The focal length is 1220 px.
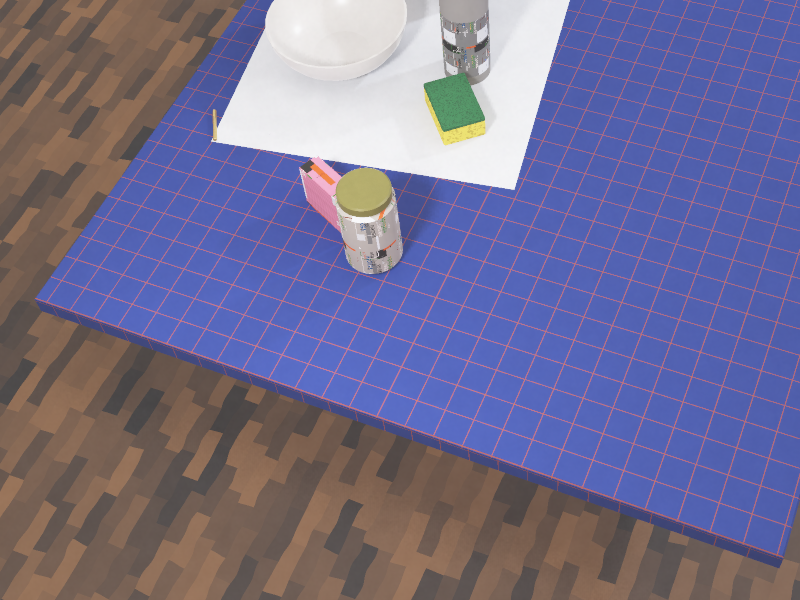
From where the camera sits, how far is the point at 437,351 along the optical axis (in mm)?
1422

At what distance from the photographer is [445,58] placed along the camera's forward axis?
5.387 feet

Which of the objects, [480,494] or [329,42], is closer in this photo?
[329,42]

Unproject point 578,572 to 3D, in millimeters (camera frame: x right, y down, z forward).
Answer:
(316, 482, 2160)

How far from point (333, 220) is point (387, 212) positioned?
0.137 meters

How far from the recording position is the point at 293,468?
232.6cm

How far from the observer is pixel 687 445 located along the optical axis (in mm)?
1326

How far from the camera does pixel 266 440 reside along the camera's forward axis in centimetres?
236.6

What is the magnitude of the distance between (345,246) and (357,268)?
0.110 ft

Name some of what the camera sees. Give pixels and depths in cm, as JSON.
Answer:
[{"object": "jar", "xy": [369, 220], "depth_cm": 140.4}, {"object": "bowl", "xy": [335, 35], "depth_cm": 173.2}]

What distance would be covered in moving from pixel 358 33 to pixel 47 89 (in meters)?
1.481

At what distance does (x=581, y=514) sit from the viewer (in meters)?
2.222

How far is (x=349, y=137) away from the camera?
63.94 inches

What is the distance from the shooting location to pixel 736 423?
133.6cm

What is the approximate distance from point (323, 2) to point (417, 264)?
46.8 centimetres

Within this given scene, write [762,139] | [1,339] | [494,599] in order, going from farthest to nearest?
1. [1,339]
2. [494,599]
3. [762,139]

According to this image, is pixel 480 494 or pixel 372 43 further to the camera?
pixel 480 494

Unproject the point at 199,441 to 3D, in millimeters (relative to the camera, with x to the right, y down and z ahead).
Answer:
(-390, 275, 2377)
